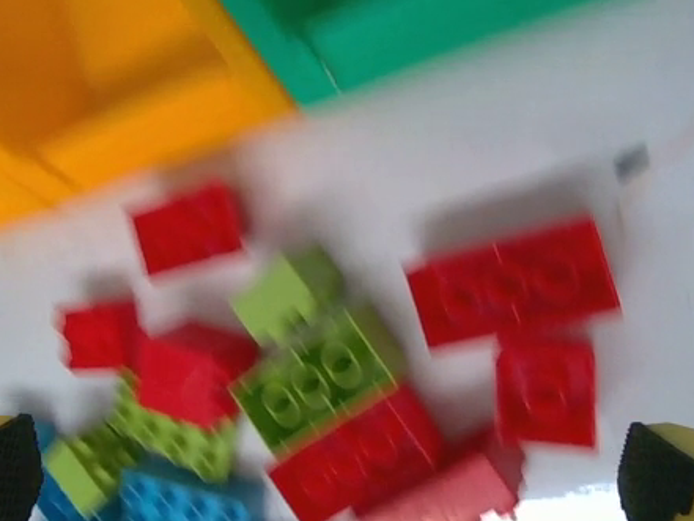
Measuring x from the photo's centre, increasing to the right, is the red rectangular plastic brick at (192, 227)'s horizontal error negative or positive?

negative

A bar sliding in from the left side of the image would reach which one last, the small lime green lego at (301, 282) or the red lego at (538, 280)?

the red lego

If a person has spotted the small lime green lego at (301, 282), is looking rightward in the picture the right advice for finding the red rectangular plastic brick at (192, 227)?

no

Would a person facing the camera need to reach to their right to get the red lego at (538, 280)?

no

